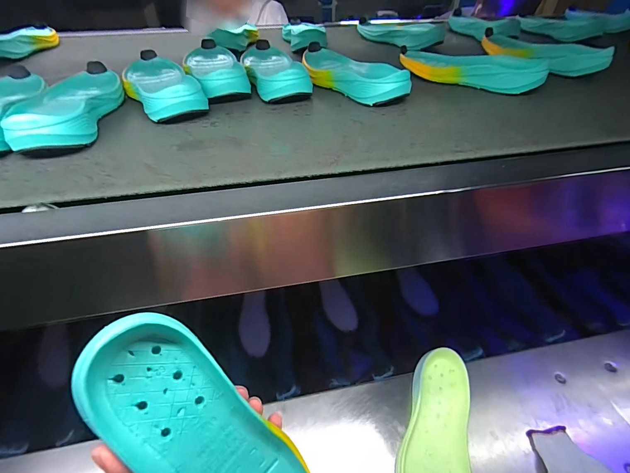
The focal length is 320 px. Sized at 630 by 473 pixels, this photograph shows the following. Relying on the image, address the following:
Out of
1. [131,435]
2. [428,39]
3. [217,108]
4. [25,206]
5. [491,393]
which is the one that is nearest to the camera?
[131,435]

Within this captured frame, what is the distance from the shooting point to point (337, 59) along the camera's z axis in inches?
21.92

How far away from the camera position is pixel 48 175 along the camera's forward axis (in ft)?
1.01

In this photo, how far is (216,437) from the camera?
0.22 meters

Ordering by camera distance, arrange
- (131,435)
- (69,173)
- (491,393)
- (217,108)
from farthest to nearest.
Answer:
1. (491,393)
2. (217,108)
3. (69,173)
4. (131,435)

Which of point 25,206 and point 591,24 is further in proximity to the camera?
point 591,24

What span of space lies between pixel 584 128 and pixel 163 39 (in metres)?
0.92

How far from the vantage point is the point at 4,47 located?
0.59 m

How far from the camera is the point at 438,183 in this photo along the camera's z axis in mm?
288

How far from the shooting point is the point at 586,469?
1.508ft

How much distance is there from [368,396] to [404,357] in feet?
0.62

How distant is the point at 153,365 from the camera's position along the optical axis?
0.694ft

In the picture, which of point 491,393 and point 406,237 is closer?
point 491,393

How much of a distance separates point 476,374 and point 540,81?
482 millimetres

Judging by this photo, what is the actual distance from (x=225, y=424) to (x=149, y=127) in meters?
0.35

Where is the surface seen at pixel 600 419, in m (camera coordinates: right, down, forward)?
(0.481, 0.308, 0.538)

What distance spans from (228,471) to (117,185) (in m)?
0.26

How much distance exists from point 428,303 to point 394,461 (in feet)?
1.12

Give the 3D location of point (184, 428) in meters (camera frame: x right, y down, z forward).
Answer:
(-0.085, 0.126, 0.209)

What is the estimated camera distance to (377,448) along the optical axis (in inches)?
19.61

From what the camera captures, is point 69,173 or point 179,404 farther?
point 69,173

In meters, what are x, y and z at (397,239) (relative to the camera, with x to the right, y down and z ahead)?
(0.187, 0.007, 0.721)

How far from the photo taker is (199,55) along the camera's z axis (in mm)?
568
